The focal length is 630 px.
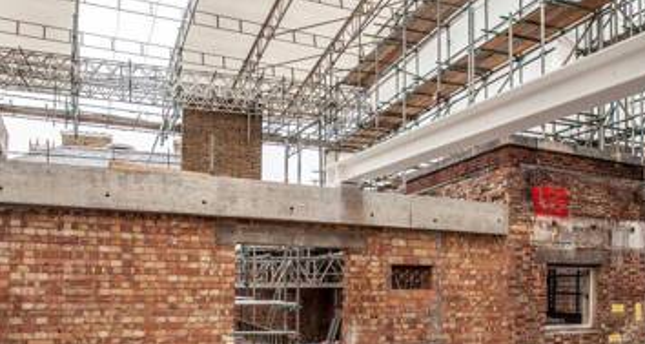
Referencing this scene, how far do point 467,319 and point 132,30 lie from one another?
13.6 metres

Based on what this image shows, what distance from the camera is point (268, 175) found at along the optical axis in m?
27.7

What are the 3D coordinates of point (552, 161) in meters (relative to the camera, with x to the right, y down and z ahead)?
(3.99, -0.19, 10.59)

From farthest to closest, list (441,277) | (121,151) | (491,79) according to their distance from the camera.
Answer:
(121,151), (491,79), (441,277)

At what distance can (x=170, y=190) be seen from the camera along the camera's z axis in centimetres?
796

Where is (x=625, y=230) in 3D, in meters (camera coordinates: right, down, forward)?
(5.58, 1.07, 11.14)

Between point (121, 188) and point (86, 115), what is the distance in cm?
1647

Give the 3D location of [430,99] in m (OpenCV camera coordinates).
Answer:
(2.96, -1.97, 16.89)

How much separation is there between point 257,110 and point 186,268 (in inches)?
423

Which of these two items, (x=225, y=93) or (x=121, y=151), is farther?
(x=121, y=151)

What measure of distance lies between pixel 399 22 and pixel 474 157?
18.5 feet

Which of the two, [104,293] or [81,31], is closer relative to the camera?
[104,293]

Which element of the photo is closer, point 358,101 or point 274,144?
point 358,101

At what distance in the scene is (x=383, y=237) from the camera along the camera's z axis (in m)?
9.24

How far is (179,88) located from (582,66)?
13.5m

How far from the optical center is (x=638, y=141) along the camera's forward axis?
13.3 m

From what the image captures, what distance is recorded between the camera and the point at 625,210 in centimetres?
1120

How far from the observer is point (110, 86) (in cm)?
1760

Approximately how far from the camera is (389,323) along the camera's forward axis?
9110 millimetres

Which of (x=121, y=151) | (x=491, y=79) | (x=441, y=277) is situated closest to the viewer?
(x=441, y=277)

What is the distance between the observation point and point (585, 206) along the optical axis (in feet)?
35.5

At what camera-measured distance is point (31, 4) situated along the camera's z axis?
56.2 feet

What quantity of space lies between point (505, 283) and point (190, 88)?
10801mm
